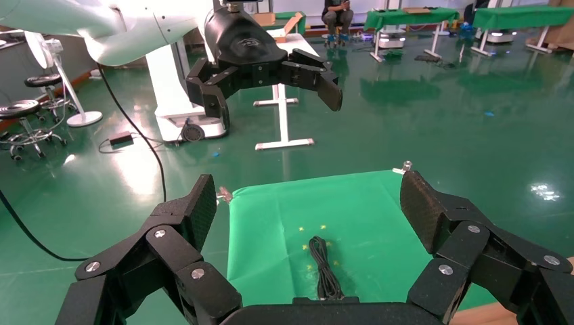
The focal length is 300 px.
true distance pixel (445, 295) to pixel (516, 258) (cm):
3.6
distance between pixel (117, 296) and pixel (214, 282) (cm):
3.3
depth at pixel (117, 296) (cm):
8.6
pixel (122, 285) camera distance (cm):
8.8
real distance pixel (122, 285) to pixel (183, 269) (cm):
2.3
